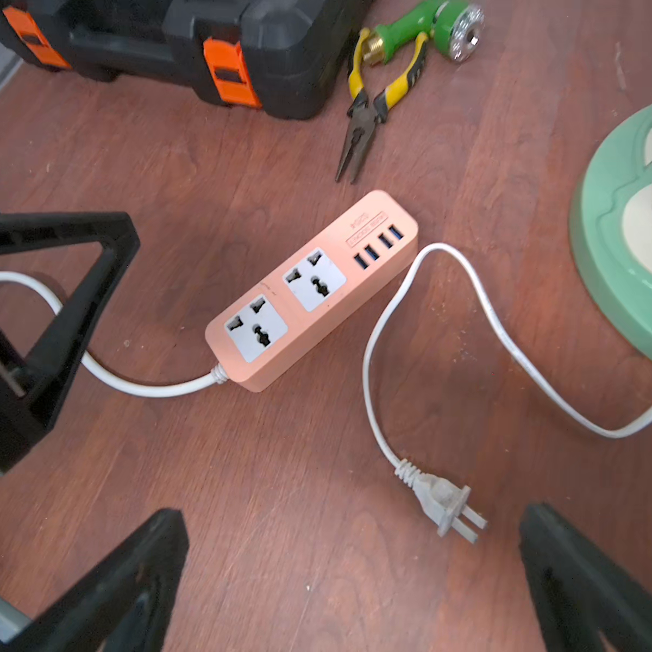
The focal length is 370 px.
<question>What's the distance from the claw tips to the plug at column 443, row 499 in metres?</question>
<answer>0.132 meters</answer>
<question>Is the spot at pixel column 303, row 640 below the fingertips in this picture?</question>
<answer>yes</answer>
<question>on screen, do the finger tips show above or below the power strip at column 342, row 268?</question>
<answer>below</answer>
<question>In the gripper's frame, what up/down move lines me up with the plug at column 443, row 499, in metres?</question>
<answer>0.091 meters down</answer>
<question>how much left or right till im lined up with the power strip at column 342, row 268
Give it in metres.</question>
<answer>0.013 meters to the left</answer>
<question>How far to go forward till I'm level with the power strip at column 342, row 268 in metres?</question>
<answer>0.181 meters</answer>
